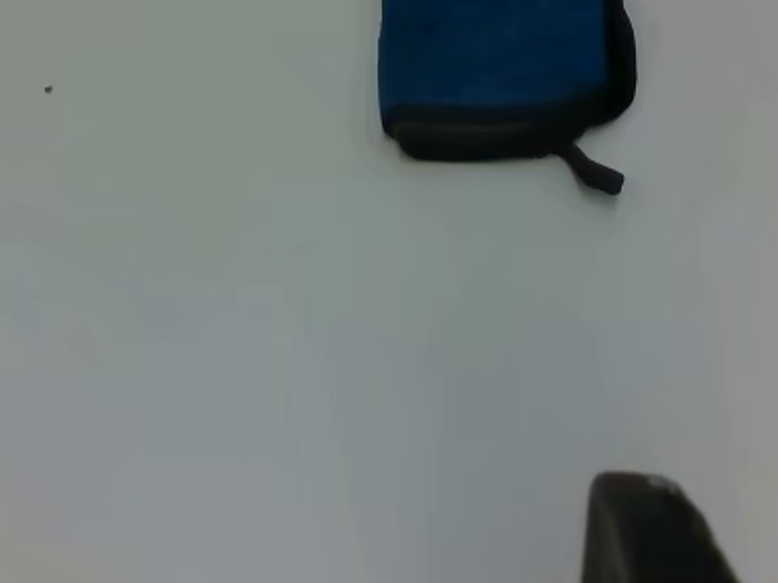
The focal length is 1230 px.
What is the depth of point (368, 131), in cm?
57.3
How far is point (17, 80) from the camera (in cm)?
60.0
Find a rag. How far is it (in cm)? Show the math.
Position in the image: (500, 51)
Opposite edges: (378, 70), (634, 70)
Size in pixels = 634 - 378 = 256 px
Physical size ≈ 11.6 cm
Distance from the camera = focal length · physical size / size in pixels = 1230 · 11.6 / 256 = 55.7 cm
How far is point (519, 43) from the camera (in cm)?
57.7
